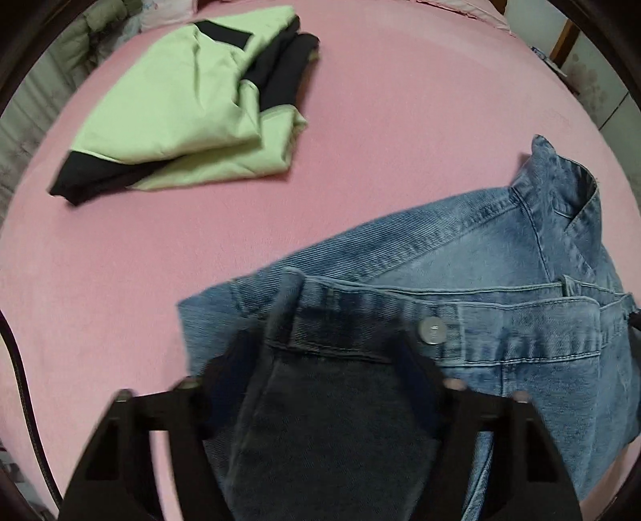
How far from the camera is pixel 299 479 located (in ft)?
0.34

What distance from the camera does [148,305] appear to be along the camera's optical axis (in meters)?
0.14

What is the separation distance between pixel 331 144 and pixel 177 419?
198 millimetres

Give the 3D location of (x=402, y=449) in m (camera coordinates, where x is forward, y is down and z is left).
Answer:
(0.108, 0.100, -0.047)

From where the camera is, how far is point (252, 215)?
161 millimetres

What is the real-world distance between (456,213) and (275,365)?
0.15 meters

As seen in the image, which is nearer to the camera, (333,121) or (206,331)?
(206,331)

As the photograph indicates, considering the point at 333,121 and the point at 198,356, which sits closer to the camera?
the point at 198,356

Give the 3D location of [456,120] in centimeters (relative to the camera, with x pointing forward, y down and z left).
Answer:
(19.7, -16.2, -14.6)

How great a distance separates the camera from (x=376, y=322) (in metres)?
0.13

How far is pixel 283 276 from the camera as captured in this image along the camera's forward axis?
14.0cm

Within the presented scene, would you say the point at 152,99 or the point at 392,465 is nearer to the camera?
the point at 392,465

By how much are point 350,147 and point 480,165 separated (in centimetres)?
12.5

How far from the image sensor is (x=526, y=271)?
14.4cm

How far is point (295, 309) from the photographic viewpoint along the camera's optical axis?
0.13 m

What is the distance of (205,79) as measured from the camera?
0.14 m

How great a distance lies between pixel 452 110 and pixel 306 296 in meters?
0.26

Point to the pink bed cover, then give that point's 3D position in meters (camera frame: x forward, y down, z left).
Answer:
[120,261], at (0.152, -0.009, 0.161)
